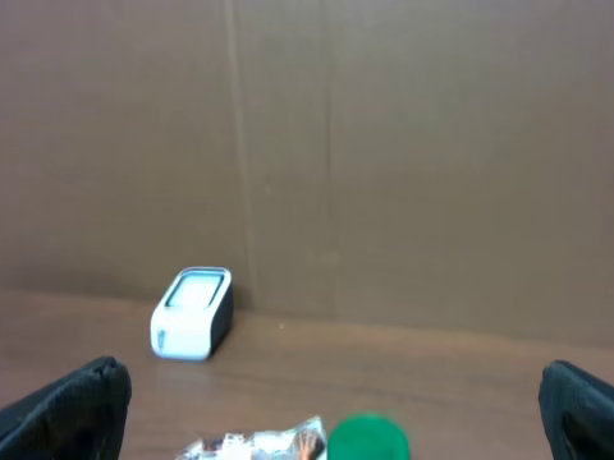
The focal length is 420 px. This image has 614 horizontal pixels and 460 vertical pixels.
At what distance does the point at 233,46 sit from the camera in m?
0.611

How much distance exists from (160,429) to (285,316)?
0.278 metres

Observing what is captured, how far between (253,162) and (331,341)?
300 mm

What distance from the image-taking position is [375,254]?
637mm

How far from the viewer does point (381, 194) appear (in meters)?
0.605

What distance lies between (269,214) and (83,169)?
361 mm

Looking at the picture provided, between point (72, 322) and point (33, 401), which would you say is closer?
point (33, 401)

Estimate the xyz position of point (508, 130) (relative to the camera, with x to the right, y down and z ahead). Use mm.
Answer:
(265, -131, 522)

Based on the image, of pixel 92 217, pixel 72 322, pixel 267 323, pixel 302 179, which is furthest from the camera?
pixel 92 217

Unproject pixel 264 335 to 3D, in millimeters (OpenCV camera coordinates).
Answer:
(-65, 164, 654)

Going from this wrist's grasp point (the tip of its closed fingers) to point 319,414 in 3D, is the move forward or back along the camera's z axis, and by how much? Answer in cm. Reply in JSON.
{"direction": "forward", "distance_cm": 38.1}

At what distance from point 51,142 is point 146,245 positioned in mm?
250

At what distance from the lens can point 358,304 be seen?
2.206ft

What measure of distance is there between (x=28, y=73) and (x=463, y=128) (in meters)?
0.729

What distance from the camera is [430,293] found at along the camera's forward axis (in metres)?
0.626

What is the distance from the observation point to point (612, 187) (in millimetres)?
500

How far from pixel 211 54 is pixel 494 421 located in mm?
615

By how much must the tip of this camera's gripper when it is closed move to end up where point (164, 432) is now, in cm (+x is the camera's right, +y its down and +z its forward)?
(-16.4, 19.0, 37.7)

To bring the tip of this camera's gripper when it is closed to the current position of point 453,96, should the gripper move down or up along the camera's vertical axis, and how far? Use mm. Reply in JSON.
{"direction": "up", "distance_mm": 211}

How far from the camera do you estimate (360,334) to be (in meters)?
0.636

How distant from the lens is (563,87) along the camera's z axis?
485 mm

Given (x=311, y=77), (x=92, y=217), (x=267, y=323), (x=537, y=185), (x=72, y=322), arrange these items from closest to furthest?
(x=537, y=185), (x=311, y=77), (x=267, y=323), (x=72, y=322), (x=92, y=217)

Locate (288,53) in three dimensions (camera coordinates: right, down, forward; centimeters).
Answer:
(-2.5, -25.0, 58.6)

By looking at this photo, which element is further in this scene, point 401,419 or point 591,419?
point 401,419

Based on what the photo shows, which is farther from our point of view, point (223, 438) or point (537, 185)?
point (537, 185)

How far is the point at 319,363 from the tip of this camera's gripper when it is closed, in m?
0.500

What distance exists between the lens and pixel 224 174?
0.681 meters
